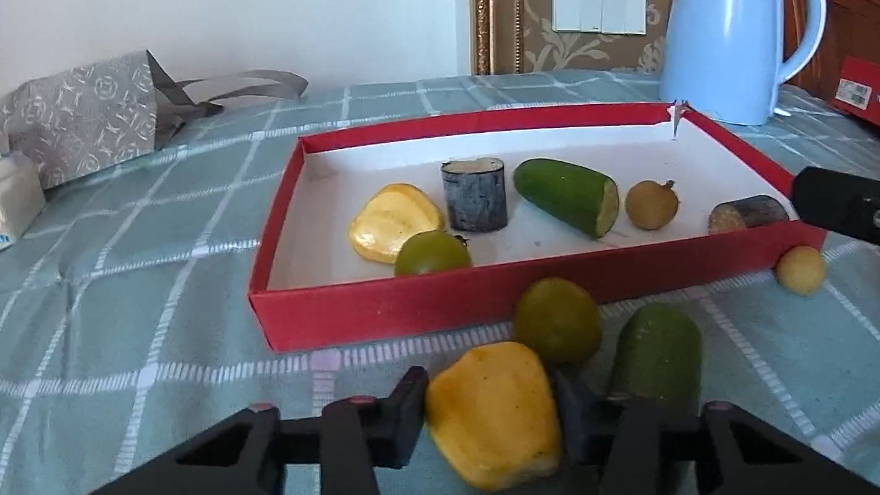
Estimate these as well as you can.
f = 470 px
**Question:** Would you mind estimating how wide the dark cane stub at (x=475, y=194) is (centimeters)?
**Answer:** approx. 3.4 cm

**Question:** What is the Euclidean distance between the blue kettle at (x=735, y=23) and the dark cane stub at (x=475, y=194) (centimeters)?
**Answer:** approx. 41.9 cm

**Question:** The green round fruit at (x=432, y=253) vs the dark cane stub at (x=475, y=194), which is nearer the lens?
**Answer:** the green round fruit

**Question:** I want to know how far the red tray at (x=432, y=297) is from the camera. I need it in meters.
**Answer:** approx. 0.184 m

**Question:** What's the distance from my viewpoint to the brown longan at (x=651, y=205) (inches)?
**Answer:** approx. 10.2 in

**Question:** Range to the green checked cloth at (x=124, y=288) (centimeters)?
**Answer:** approx. 22.0 cm

